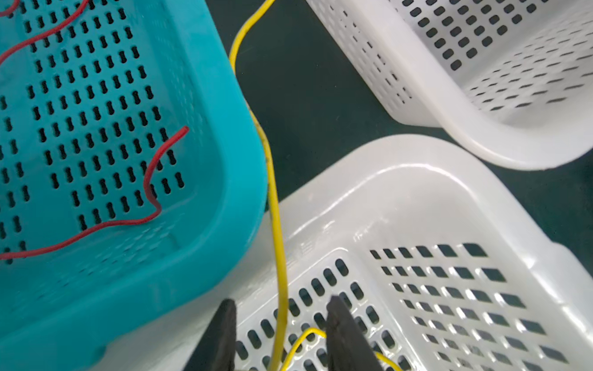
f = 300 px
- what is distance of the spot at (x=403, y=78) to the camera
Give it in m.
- About 0.11 meters
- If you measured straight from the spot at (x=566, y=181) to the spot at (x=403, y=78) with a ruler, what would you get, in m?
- About 0.19 meters
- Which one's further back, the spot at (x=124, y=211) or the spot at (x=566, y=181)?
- The spot at (x=566, y=181)
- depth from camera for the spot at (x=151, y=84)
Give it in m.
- About 0.19 meters
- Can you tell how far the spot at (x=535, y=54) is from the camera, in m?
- About 0.19 meters
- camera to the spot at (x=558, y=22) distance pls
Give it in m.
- About 0.21 meters
